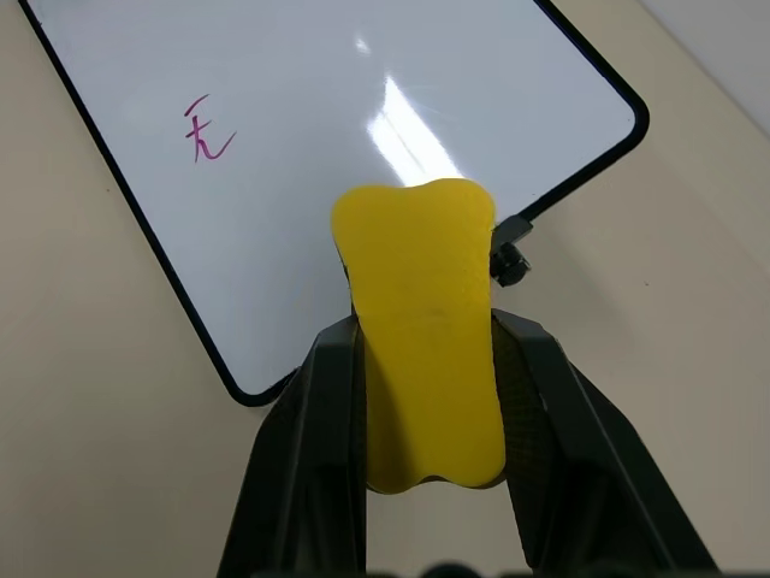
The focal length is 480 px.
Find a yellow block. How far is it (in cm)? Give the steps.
Position in the image: (422, 337)
Opposite edges: (411, 187), (431, 477)
Apparent size = √((431 − 411)² + (477 − 187)²) = 291 px
Actual size ≈ 5.7 cm
Distance from the camera = focal length × actual size / apparent size = 480 × 5.7 / 291 = 9.4 cm
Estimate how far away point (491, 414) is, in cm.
8.8
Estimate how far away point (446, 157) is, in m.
0.196
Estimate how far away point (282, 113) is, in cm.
21.3
